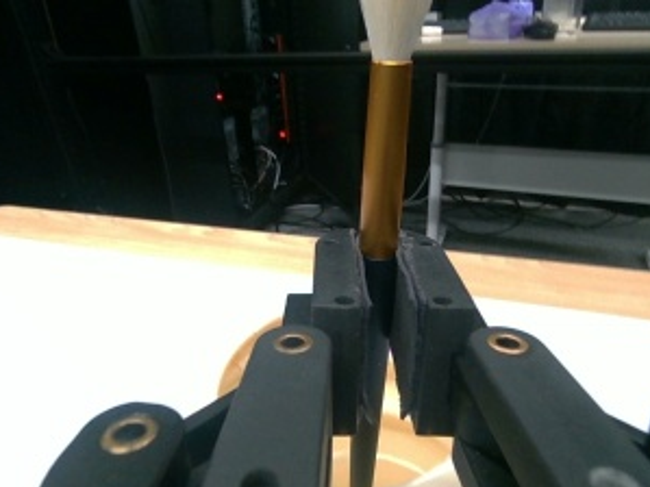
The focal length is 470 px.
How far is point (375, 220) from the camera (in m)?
0.100
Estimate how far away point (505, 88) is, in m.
1.448
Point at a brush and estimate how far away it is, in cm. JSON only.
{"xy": [383, 125], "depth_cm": 9.2}
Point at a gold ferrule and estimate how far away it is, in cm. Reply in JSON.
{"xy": [390, 72], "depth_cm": 8.9}
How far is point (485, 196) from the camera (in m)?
2.009
